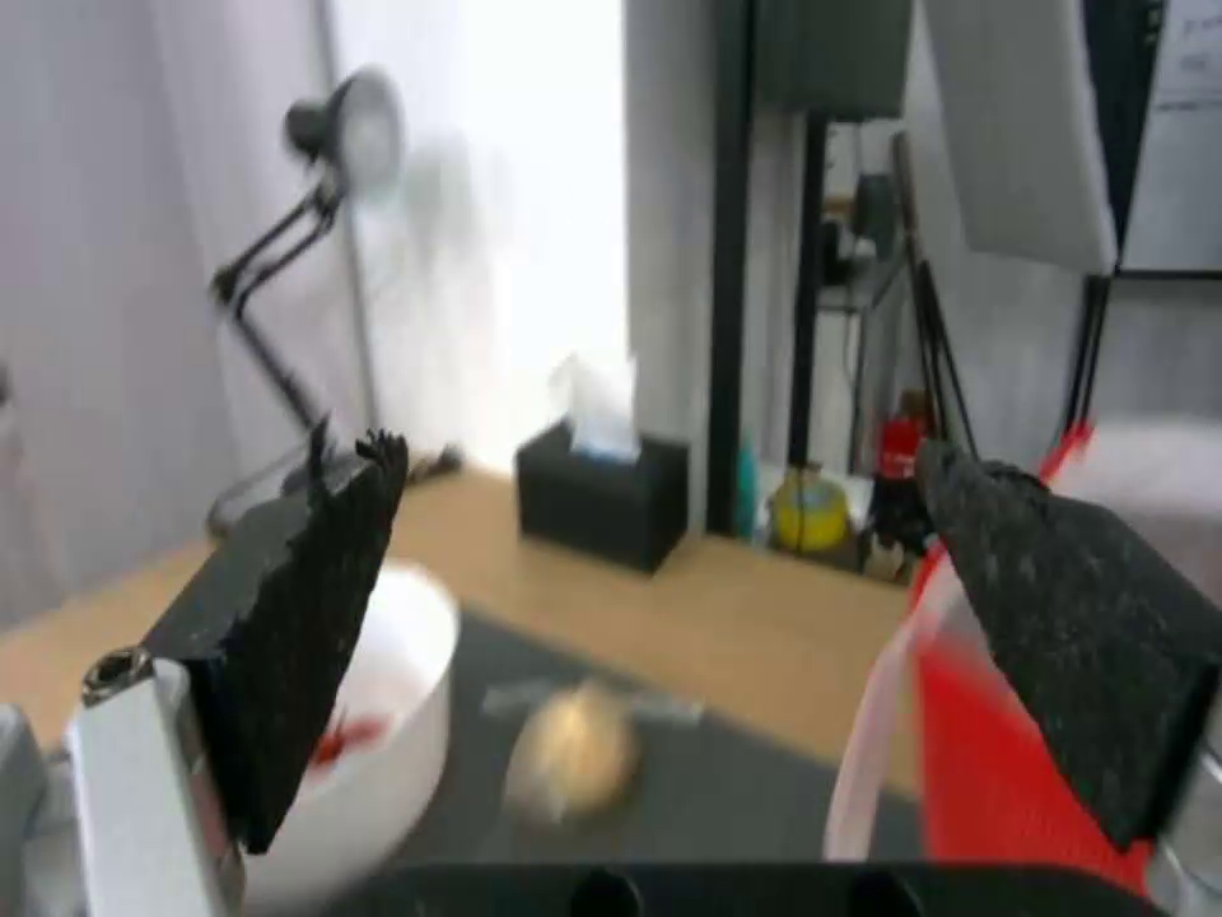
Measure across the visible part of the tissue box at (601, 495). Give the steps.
Physical size ≈ 22.6 cm
Opposite edges: (517, 481), (687, 511)
Size in the image = √((687 - 517)² + (511 - 481)²) = 173 px
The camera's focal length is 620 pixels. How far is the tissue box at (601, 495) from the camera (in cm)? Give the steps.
Distance = focal length · physical size / size in the image = 620 · 22.6 / 173 = 81.0 cm
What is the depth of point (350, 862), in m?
0.441
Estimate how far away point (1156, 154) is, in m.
2.200
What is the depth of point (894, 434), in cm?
258.5
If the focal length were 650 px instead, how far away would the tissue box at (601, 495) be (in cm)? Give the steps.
Distance = focal length · physical size / size in the image = 650 · 22.6 / 173 = 84.9 cm
